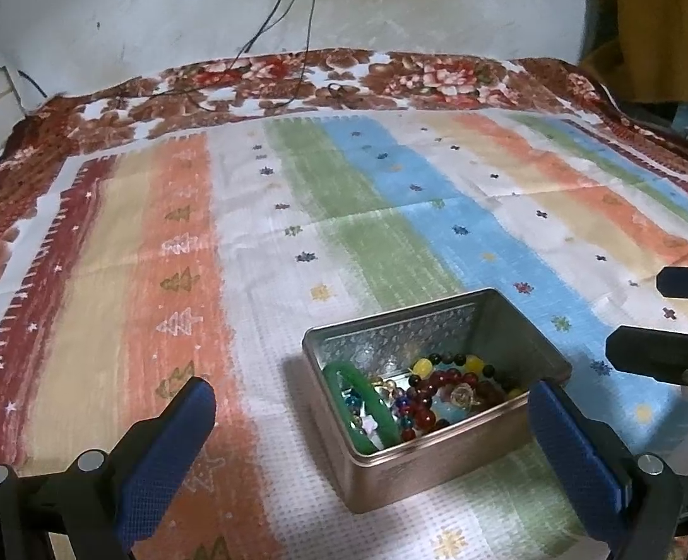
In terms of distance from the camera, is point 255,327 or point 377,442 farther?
point 255,327

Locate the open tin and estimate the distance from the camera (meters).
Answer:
(431, 464), 0.184 meters

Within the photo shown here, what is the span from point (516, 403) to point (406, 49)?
1.247 m

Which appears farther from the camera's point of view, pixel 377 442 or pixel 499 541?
pixel 377 442

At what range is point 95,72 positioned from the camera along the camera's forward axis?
889mm

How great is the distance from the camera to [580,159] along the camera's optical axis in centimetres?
68.4

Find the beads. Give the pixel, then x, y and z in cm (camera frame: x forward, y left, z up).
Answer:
[450, 392], at (26.3, -7.5, -8.1)

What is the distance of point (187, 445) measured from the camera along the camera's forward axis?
92 mm

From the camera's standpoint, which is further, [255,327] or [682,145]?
[682,145]

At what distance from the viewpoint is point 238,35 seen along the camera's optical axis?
96.6 centimetres

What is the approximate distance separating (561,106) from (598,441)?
1.309m

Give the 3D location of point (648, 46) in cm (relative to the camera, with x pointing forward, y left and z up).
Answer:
(81.1, -99.9, 78.3)

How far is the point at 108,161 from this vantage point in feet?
2.035

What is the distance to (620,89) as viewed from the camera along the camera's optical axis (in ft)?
3.389

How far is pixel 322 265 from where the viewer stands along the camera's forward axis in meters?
0.390

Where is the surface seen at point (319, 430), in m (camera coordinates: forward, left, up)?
(0.234, 0.016, -0.095)

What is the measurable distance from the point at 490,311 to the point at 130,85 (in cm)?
113.5

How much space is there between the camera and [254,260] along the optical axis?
39.4cm

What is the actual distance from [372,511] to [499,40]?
4.885ft
